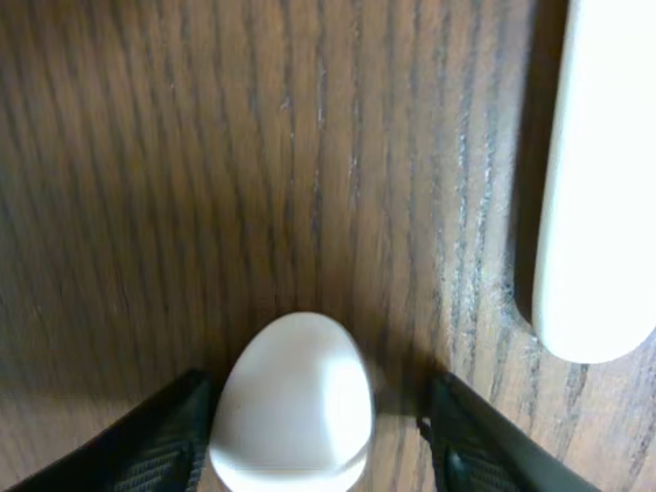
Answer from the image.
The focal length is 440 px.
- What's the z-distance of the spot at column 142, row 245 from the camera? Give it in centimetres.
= 8.5
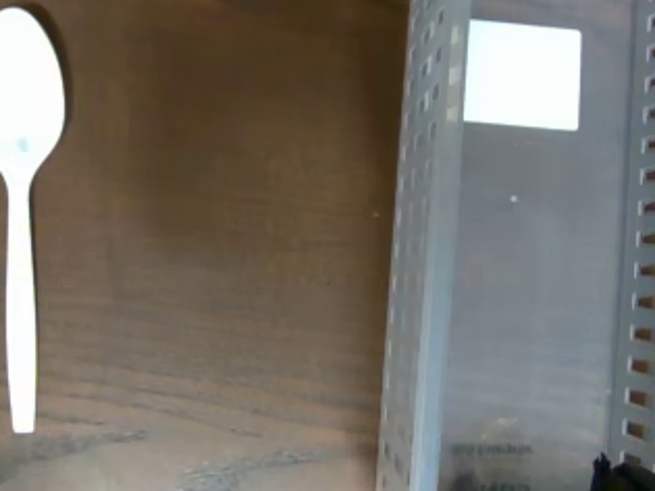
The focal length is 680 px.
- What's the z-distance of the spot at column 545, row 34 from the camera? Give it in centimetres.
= 31.3
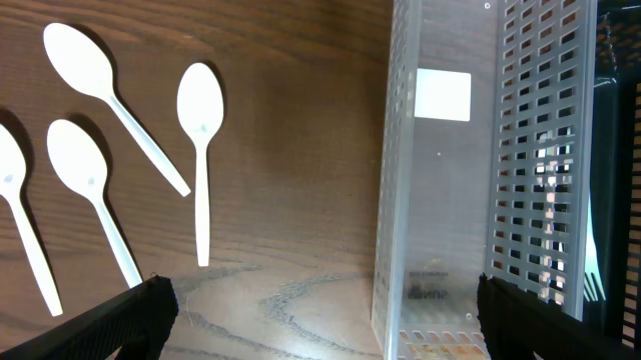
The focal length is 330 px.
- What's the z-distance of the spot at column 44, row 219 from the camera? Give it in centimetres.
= 26.4
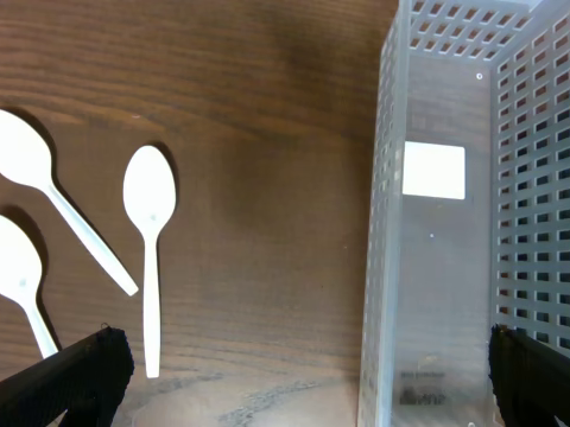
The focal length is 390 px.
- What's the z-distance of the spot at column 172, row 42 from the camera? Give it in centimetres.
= 31.9
